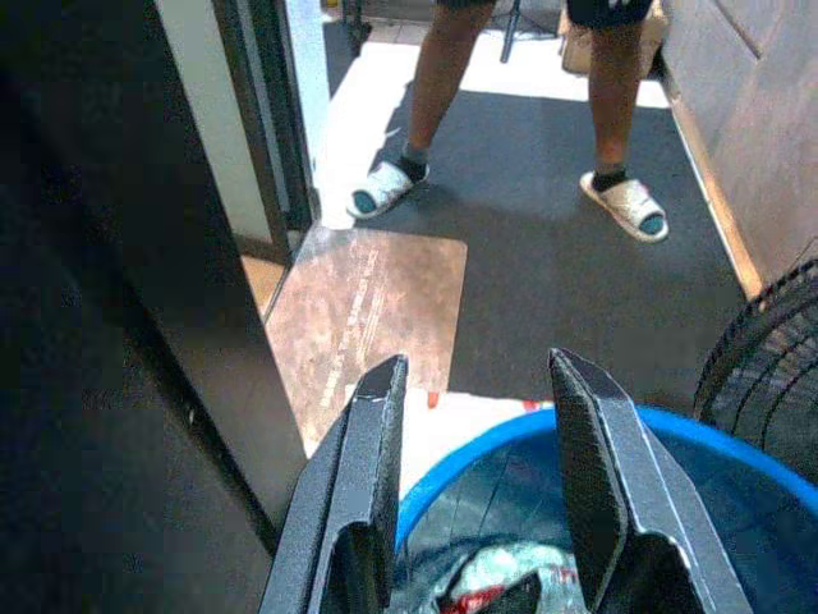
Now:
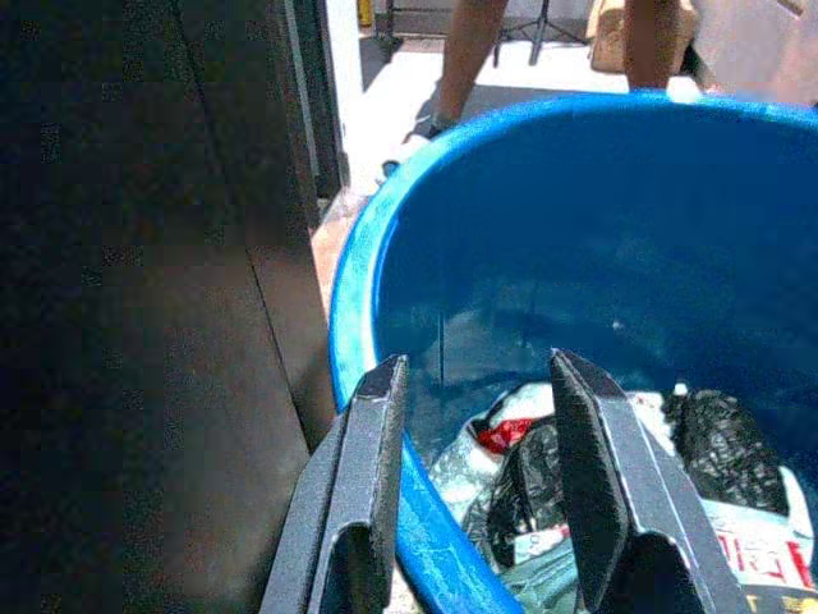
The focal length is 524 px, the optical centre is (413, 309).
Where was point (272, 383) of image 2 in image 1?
[261, 563]
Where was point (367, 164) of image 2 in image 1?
[337, 189]
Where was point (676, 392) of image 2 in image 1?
hidden
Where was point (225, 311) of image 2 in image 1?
[223, 560]
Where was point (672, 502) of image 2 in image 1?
on the gripper
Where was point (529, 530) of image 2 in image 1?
out of view
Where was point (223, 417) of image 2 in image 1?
out of view
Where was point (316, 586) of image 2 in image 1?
on the gripper
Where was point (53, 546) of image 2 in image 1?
out of view
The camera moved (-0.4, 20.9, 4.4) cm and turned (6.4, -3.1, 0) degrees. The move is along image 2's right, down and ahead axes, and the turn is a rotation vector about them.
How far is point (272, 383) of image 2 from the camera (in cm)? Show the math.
Match in image 1: (261, 563)
Lens distortion: small
With the camera's turn undone = (261, 563) rotated by (-6.4, 3.1, 0) degrees = (283, 635)
Shift in y = 635 - 383 = 252 px
Pixels from centre = 635 - 309 = 326 px
Depth = (focal length * move down - pixels from centre * move ahead) / shift = (524 * 20.9 - 326 * 4.4) / 252 = (10951.6 - 1434.4) / 252 = 9517.2 / 252 = 37.8 cm
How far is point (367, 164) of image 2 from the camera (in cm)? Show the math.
Match in image 1: (337, 189)
Lens distortion: small
With the camera's turn undone = (337, 189) rotated by (-6.4, 3.1, 0) degrees = (367, 250)
Shift in y = 250 - 164 = 86 px
Pixels from centre = 250 - 309 = -59 px
Depth = (focal length * move down - pixels from centre * move ahead) / shift = (524 * 20.9 - (-59) * 4.4) / 86 = (10951.6 - (-259.6)) / 86 = 11211.2 / 86 = 130.4 cm
